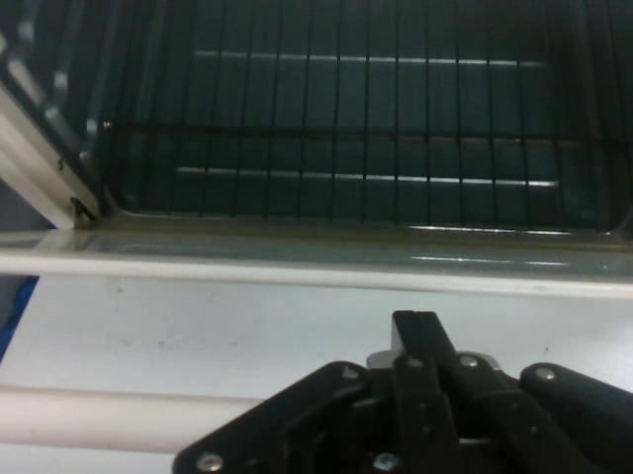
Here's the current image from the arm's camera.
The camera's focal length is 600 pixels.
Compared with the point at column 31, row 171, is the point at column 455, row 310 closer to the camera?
No.
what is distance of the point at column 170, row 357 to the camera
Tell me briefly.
Depth: 44.2 cm.
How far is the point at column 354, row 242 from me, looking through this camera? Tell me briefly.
Depth: 41.9 cm.
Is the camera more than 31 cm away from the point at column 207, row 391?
Yes.
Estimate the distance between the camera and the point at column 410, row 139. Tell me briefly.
Estimated at 47.7 cm.
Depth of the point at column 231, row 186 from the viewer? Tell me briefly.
Maybe 46.8 cm.
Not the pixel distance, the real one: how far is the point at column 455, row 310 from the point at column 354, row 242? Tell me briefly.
Best guess: 9.6 cm.
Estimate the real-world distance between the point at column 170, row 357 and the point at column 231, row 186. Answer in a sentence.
I'd say 13.8 cm.
